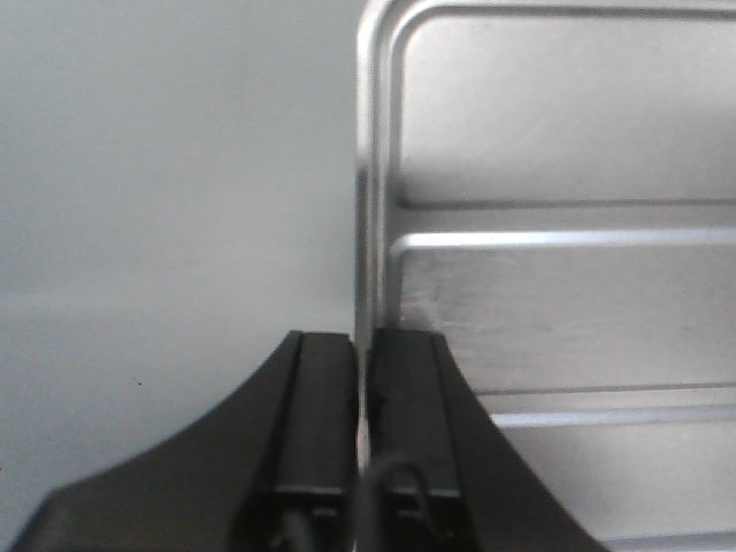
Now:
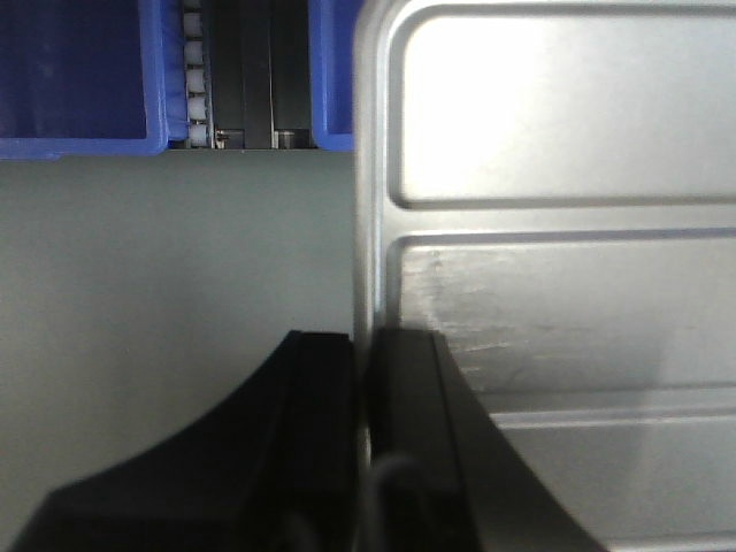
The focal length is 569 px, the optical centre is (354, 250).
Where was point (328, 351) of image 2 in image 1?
on the gripper
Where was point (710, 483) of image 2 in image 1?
[713, 485]
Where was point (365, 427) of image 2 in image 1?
on the gripper
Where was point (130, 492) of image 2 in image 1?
on the gripper
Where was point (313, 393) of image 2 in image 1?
on the gripper
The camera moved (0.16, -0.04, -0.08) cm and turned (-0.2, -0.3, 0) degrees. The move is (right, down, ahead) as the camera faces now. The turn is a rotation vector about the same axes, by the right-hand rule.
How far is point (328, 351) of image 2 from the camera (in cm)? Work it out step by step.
Same point in image 1: it moves with the camera, so can't triangulate
Depth: about 10.7 cm
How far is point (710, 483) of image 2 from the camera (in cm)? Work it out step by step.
Same point in image 1: (713, 485)
Lens distortion: small
Without the rotation = (713, 485) rotated by (0.2, 0.3, 0) degrees = (717, 483)
Parallax in x = 717 - 710 = 7 px, too small to triangulate
Depth: about 14.3 cm
